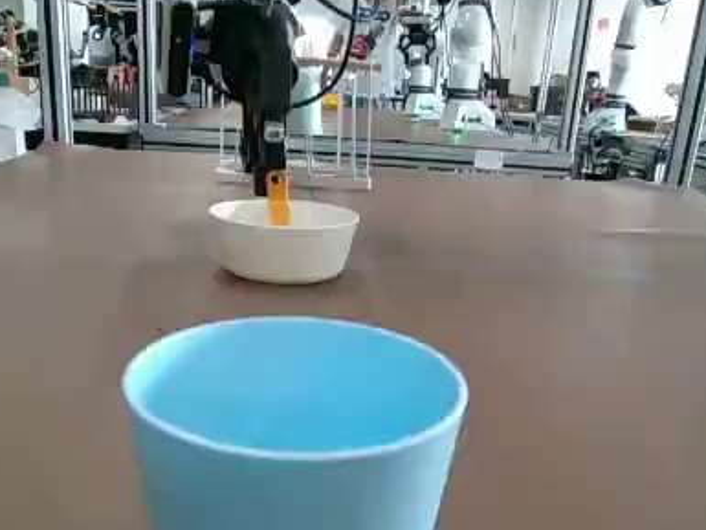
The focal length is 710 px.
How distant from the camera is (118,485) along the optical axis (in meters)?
0.261

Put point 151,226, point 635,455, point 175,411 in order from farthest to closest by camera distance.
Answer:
point 151,226
point 635,455
point 175,411

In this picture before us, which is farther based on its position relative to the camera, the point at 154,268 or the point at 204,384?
the point at 154,268

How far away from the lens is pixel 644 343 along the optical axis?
0.465 metres

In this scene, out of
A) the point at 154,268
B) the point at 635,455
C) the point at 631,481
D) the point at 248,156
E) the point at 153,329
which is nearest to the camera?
the point at 631,481

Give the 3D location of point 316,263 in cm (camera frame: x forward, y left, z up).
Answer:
(53.6, 2.7, 0.0)

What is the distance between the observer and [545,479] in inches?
11.30

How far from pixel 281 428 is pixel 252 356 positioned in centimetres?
2.2

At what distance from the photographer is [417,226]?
0.809 meters

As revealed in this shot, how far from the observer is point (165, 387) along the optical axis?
17.1 centimetres

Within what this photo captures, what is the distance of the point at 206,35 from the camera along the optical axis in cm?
67.4

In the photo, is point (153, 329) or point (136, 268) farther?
point (136, 268)

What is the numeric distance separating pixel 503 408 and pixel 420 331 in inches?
4.52

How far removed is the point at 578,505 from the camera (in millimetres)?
270

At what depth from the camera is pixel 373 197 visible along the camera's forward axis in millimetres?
1000

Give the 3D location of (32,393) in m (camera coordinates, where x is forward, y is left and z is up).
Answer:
(0.334, 0.153, -0.061)

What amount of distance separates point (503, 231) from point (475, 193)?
0.305 meters

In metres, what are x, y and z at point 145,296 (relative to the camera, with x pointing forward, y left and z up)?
(0.490, 0.143, -0.022)

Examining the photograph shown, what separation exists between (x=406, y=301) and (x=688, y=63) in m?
1.087

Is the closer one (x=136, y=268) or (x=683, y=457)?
(x=683, y=457)

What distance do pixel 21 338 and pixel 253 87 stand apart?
12.73 inches

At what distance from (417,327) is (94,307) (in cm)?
21.0

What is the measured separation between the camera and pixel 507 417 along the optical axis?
342mm
